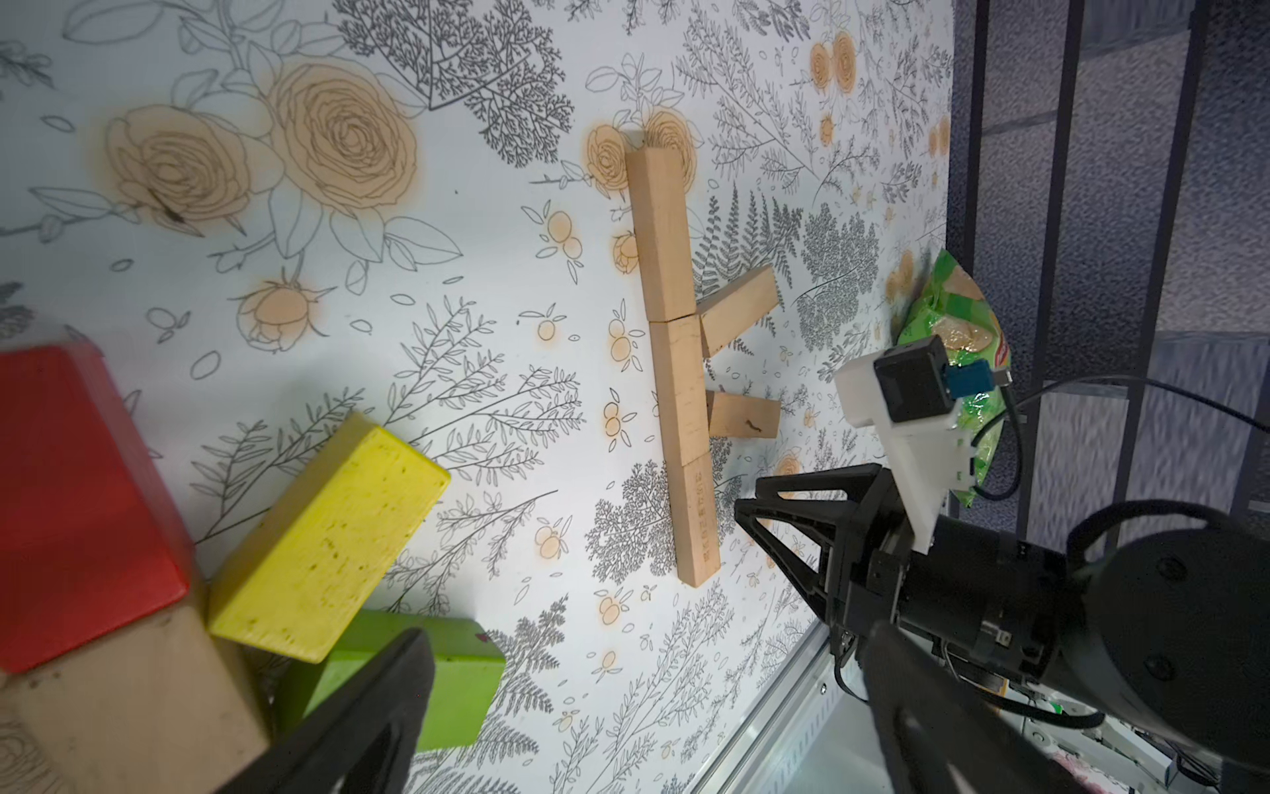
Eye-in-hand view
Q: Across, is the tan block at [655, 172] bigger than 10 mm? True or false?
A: true
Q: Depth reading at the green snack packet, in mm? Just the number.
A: 437
